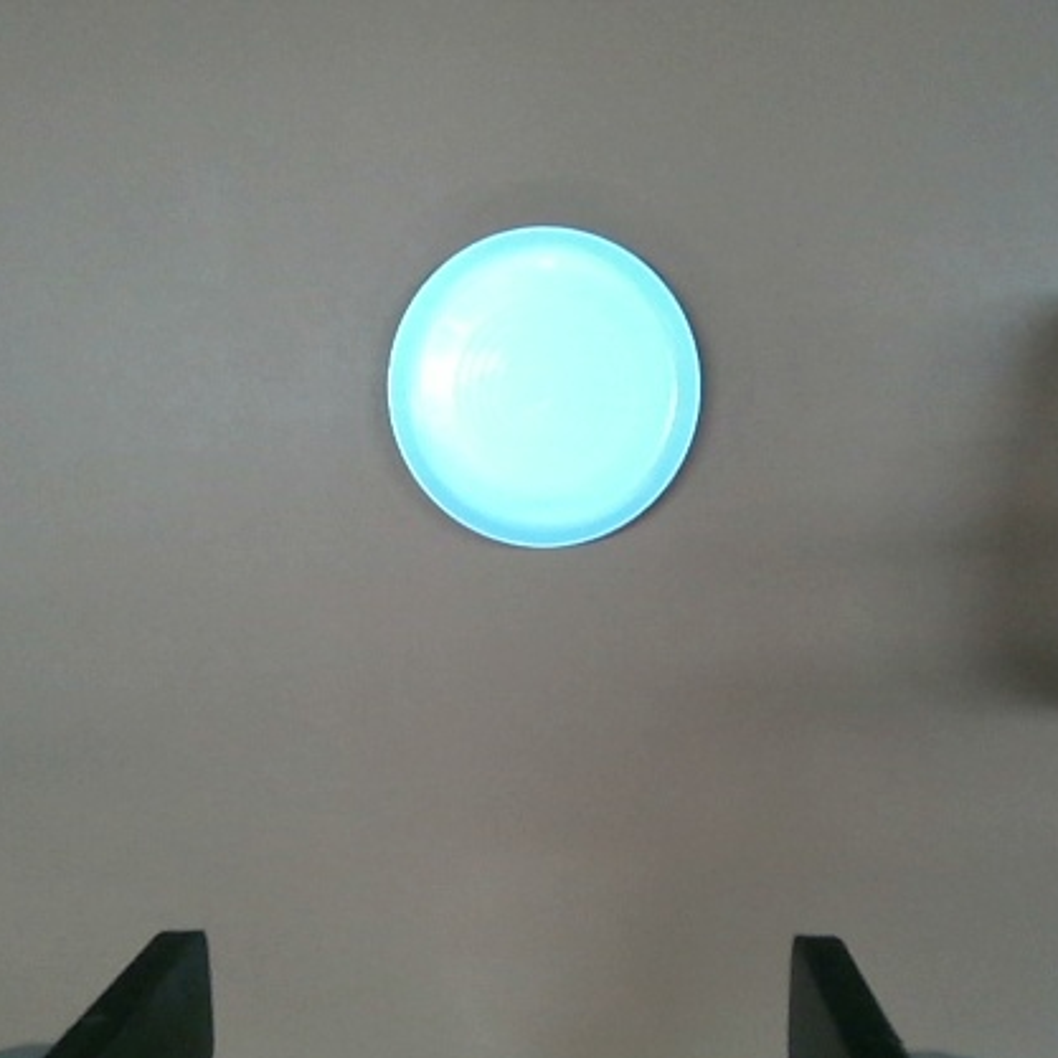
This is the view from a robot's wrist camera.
The distance between the lens and the light blue plate is 58.9 centimetres.
For the light blue plate, the width is 18.4 centimetres.
